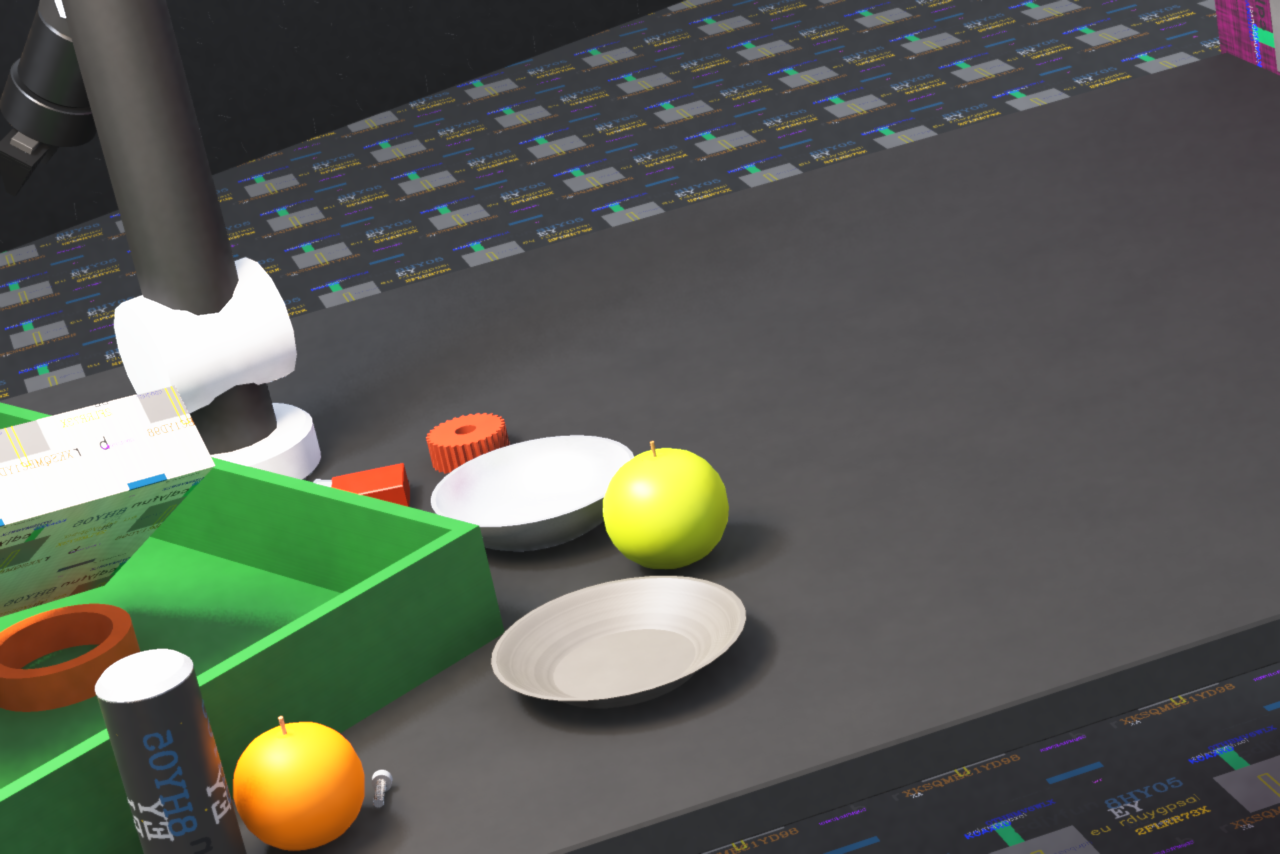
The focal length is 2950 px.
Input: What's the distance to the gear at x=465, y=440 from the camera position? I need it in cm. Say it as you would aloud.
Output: two hundred nine centimetres
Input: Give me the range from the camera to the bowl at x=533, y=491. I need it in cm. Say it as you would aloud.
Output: two hundred one centimetres
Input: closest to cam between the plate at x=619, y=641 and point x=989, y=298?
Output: the plate at x=619, y=641
